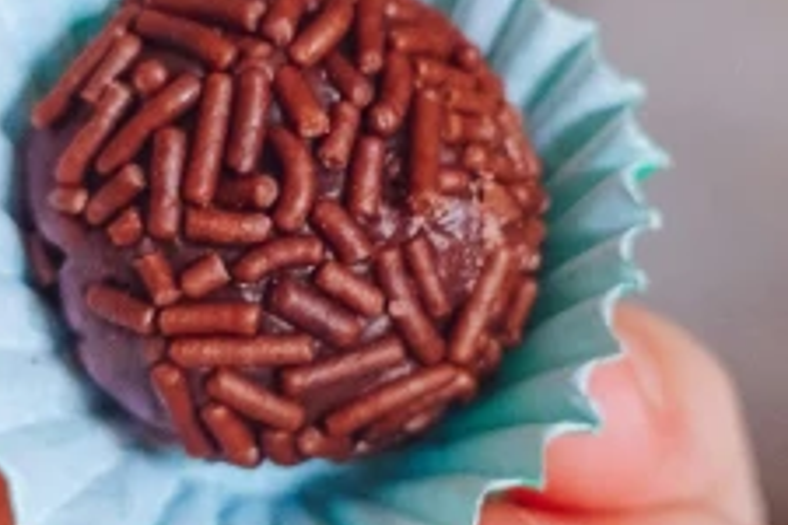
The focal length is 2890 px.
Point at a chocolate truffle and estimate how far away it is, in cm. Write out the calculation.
Location: (281, 215)
Edge pixels: (57, 82), (513, 341)
Apparent span = √((513 − 57)² + (341 − 82)²) = 524 px
Physical span ≈ 2.8 cm
Depth = focal length × physical span / apparent span = 2890 × 2.8 / 524 = 15.4 cm
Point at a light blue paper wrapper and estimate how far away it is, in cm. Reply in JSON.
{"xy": [26, 341], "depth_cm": 16.3}
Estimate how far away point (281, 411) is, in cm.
15.5
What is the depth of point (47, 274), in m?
0.165
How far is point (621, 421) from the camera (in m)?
0.171
